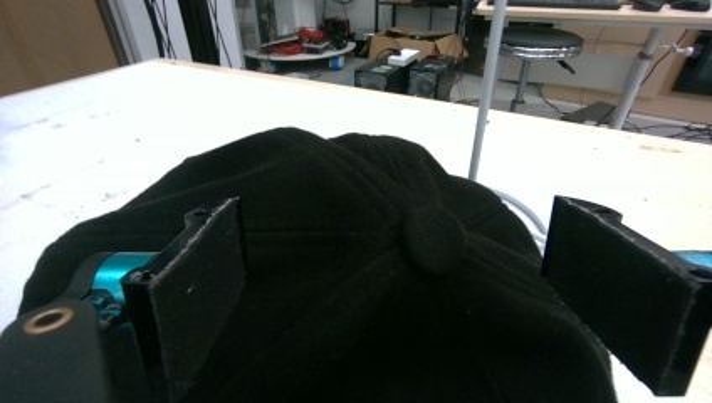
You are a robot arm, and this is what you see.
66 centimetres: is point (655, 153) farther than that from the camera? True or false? False
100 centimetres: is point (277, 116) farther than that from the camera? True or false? False
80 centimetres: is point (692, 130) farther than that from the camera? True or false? True
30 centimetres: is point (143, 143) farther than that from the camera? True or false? True
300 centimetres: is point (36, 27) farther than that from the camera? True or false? False
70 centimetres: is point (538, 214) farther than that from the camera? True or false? False
